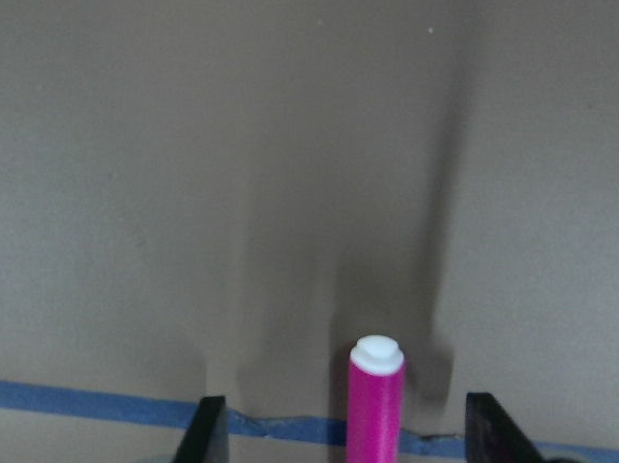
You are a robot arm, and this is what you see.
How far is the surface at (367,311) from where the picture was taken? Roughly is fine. ~6 in
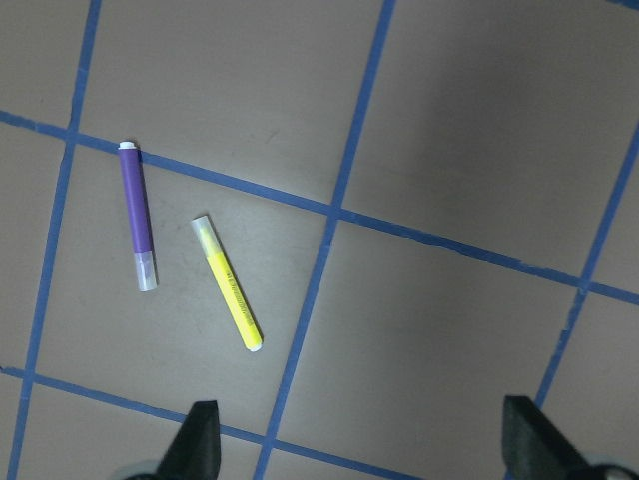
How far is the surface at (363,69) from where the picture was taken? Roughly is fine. ~16 in
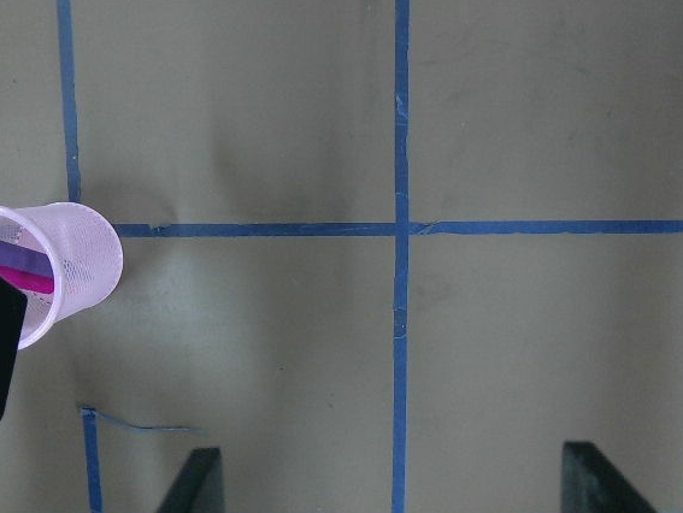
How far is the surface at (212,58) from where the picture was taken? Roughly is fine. ~16 in
